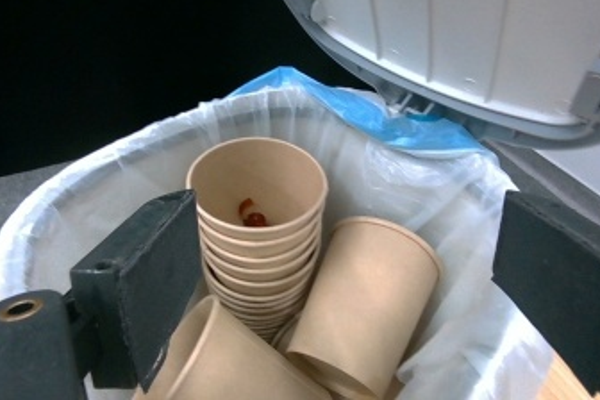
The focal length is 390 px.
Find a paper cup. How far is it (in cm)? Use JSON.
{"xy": [379, 275], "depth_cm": 20.5}
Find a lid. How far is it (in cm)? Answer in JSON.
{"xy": [547, 54], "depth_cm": 14.6}
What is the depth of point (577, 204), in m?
1.421
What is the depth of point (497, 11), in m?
0.147
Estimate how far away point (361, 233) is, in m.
0.222
